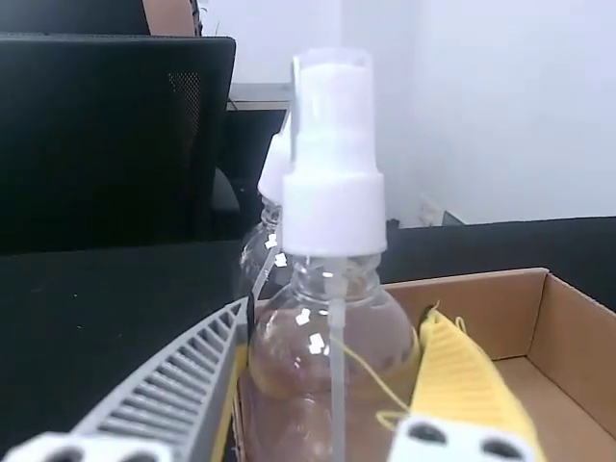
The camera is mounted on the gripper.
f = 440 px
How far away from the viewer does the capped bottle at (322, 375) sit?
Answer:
Roughly 10.5 cm
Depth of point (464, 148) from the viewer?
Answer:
Roughly 120.4 cm
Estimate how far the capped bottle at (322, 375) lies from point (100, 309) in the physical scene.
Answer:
Roughly 23.0 cm
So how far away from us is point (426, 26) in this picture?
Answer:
Roughly 132.8 cm
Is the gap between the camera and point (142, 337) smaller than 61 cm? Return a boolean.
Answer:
True
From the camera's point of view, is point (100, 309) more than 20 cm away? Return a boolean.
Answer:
True
